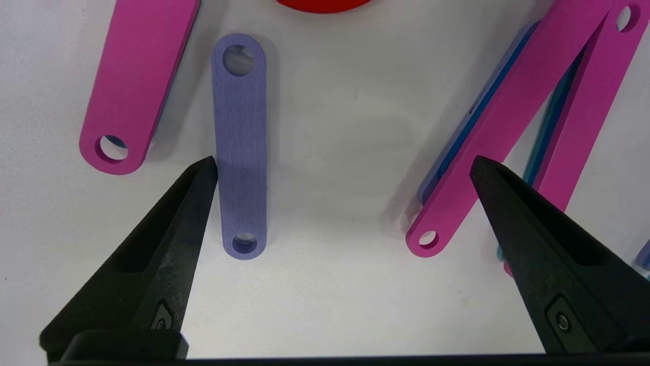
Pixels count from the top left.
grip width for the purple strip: 0.7in
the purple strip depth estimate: 4.7in
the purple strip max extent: 3.4in
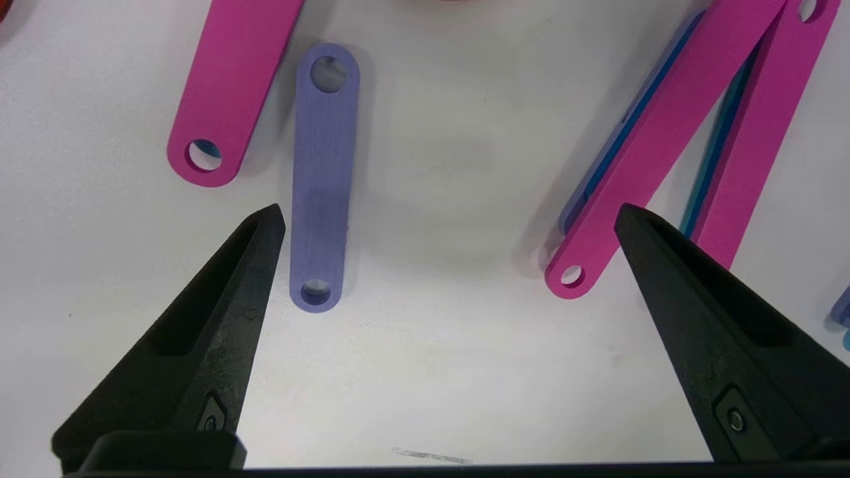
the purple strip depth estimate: 5.3in
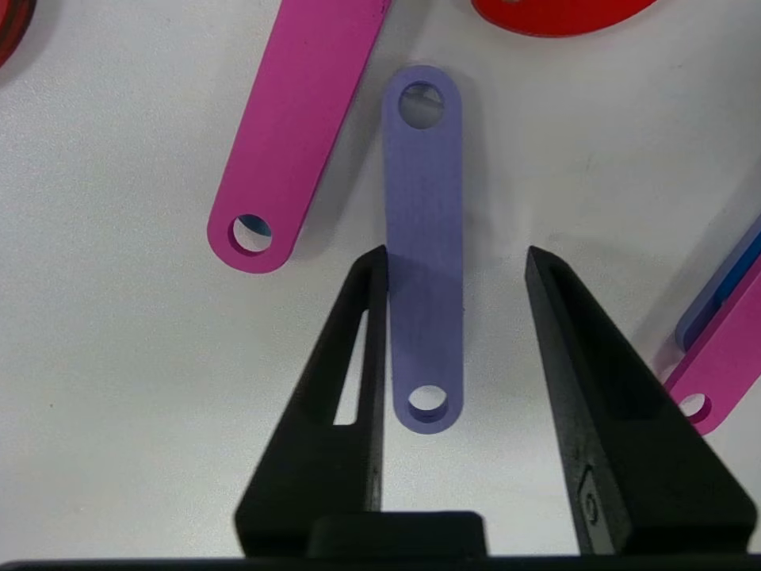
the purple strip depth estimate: 4.7in
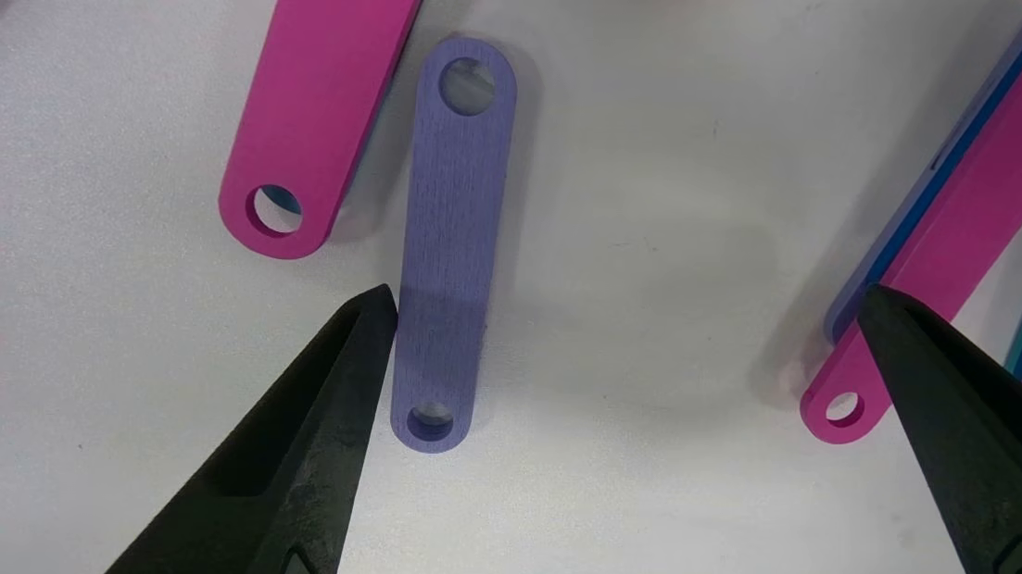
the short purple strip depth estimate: 4.8in
